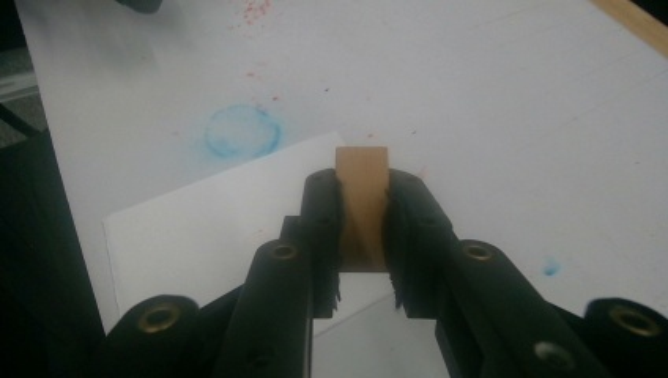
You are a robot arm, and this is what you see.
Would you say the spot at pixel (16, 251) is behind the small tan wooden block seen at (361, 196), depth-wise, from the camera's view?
Yes
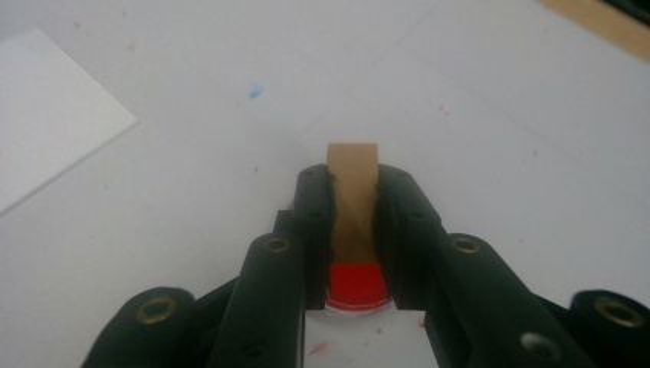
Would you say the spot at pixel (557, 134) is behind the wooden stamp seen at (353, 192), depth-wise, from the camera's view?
Yes
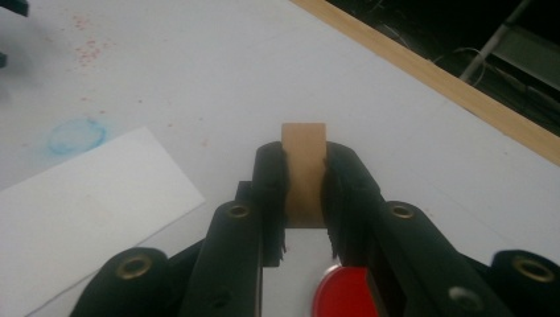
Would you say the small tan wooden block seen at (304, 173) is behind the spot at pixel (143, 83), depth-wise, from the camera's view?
No
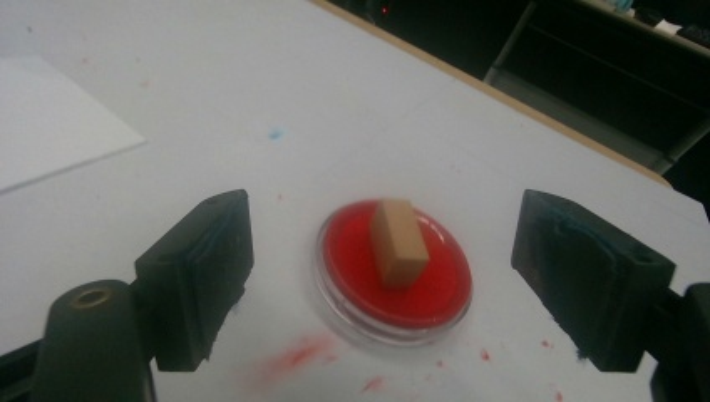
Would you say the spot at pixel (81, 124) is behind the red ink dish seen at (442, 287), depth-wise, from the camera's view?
Yes
